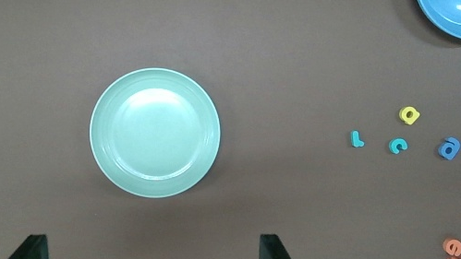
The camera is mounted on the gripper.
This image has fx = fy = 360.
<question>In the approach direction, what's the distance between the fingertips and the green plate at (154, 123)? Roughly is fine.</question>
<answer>approx. 16 in</answer>
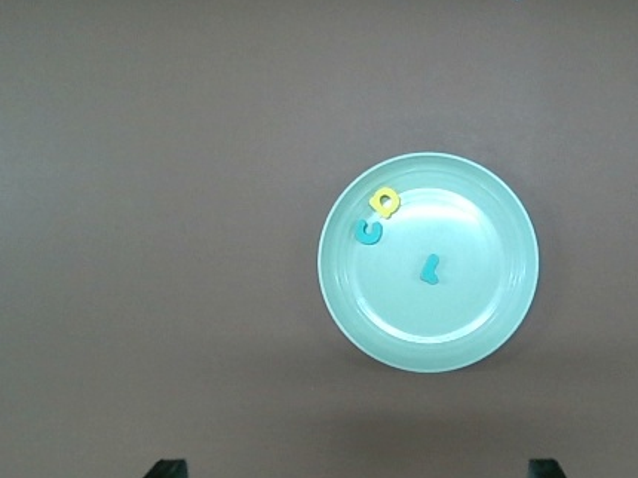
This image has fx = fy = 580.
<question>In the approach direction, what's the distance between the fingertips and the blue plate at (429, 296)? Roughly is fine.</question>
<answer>approx. 15 in</answer>
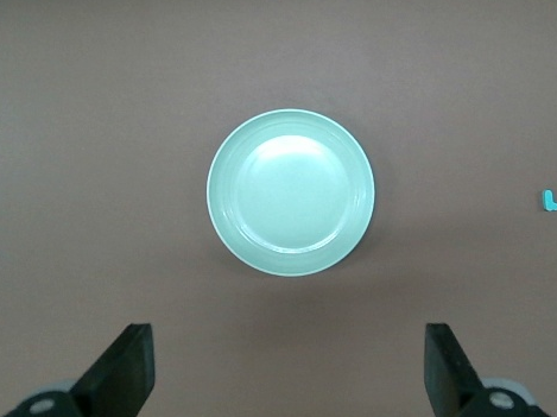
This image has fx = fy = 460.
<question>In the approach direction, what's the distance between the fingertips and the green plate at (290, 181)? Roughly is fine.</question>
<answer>approx. 16 in</answer>
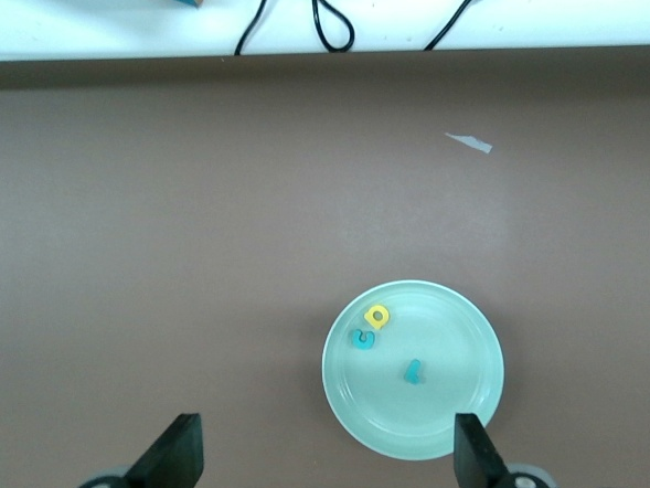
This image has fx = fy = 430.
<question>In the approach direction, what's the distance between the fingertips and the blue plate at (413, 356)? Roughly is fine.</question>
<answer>approx. 13 in</answer>
